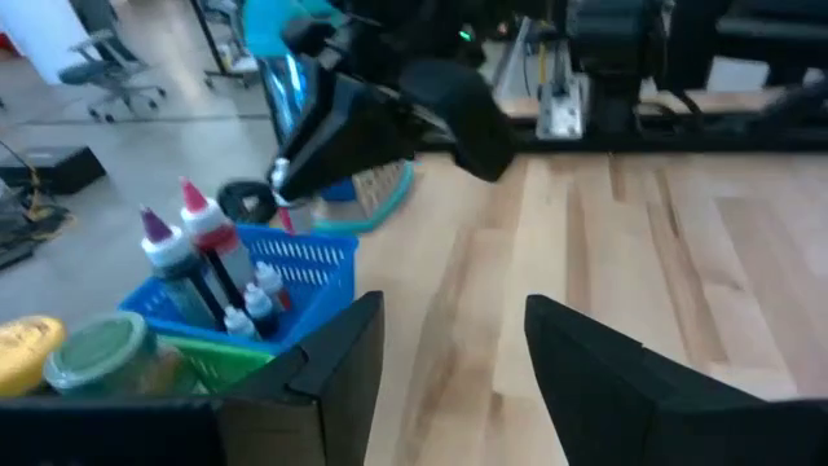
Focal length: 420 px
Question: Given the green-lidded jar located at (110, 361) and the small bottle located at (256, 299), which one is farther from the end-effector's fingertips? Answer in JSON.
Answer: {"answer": "small bottle"}

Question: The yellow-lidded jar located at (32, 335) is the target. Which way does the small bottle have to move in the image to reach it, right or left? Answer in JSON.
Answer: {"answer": "left"}

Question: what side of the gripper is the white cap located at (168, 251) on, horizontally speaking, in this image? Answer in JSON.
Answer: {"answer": "left"}

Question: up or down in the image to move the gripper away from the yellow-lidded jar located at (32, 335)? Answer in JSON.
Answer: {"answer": "up"}

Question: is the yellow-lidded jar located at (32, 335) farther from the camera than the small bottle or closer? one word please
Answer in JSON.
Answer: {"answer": "closer"}

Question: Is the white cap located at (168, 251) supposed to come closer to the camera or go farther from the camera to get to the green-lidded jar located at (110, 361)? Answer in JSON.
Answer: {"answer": "closer"}

